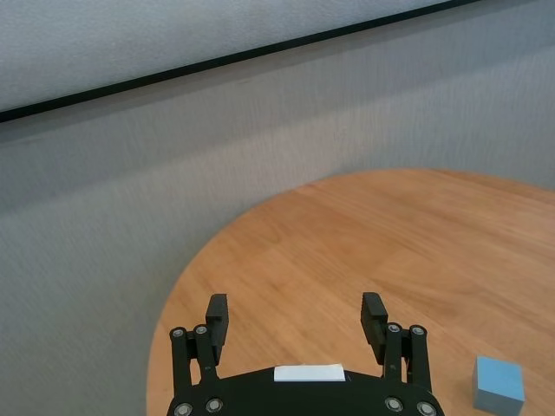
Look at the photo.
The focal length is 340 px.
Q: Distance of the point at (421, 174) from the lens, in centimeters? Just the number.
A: 58.3
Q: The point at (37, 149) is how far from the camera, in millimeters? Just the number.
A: 443
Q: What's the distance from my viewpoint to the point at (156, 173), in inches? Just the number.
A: 20.4
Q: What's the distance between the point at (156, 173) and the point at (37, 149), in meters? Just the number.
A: 0.153
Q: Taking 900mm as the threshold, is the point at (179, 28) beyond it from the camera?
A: no
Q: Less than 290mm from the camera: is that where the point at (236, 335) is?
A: no
